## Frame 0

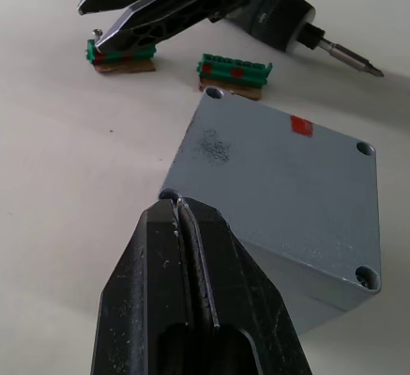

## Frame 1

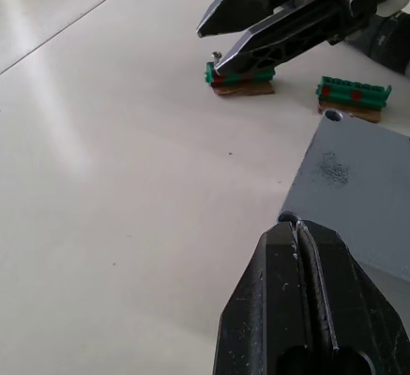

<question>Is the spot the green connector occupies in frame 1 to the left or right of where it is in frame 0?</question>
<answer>right</answer>
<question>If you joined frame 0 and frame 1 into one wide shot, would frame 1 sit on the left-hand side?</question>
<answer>yes</answer>
